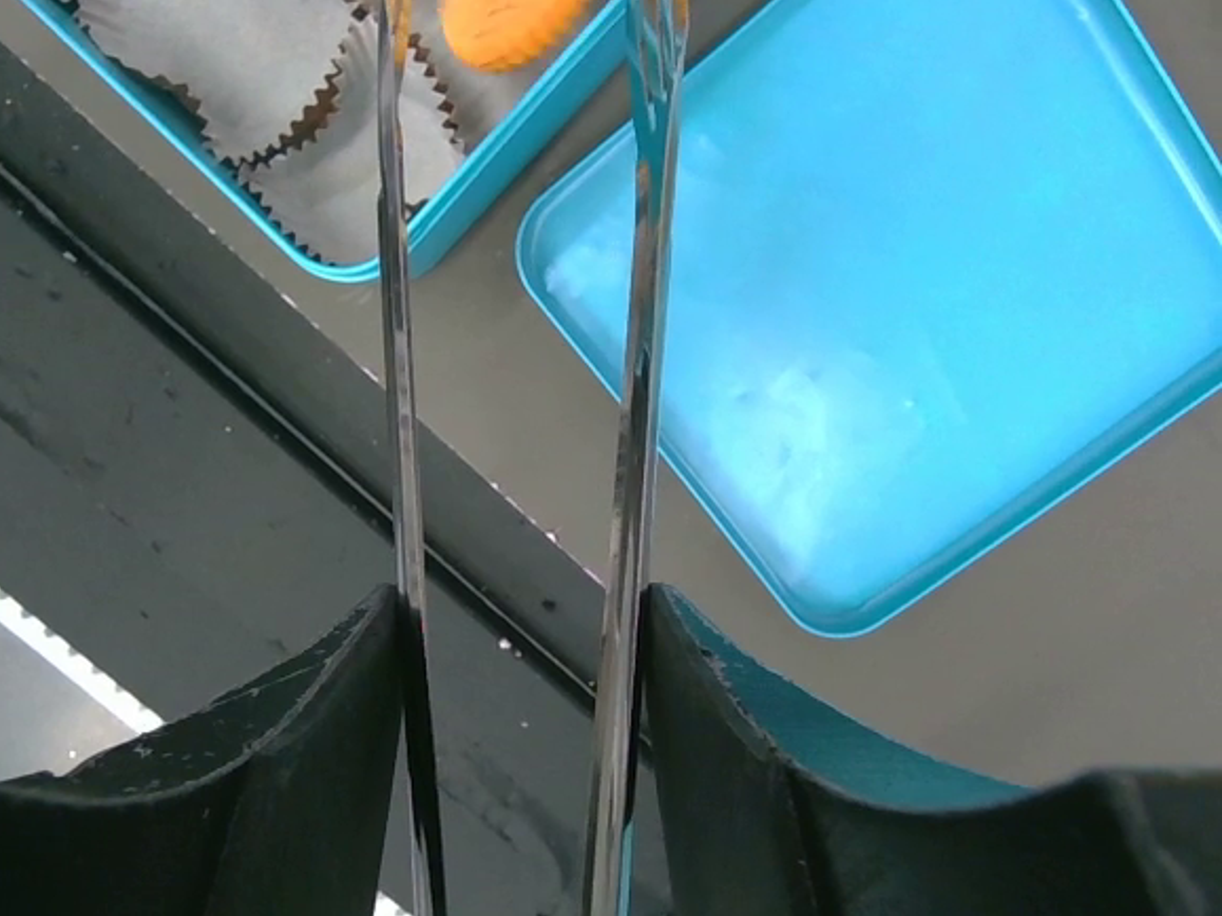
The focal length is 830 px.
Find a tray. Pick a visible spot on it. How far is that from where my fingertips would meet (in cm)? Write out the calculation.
Where the fingertips would meet: pixel (525, 600), depth ≈ 14.9 cm
Tray: pixel (948, 292), depth ≈ 26.9 cm
Forward = object depth - fingertip depth = 26.9 - 14.9 = 12.0 cm
Right of the fingertips ≈ 13.6 cm
Down from the fingertips ≈ -8.4 cm
Total distance = sqrt(forward^2 + right^2 + down^2) = sqrt(12.0^2 + 13.6^2 + (-8.4)^2) = 20.0 cm
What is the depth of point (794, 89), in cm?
25.7
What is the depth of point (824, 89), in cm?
25.7
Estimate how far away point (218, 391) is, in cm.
29.4
